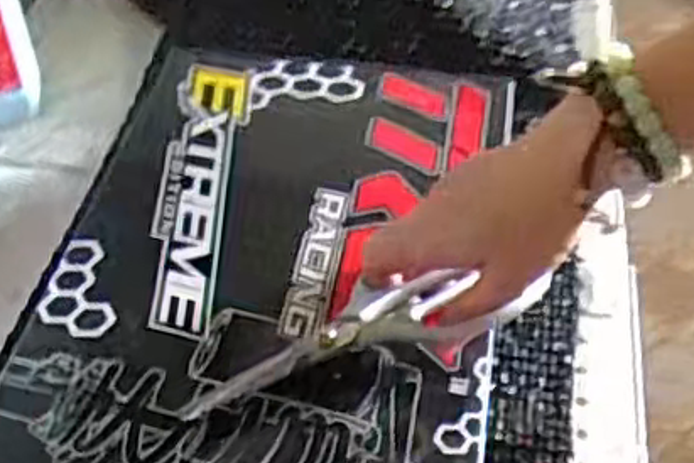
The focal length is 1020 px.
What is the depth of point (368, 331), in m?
0.50
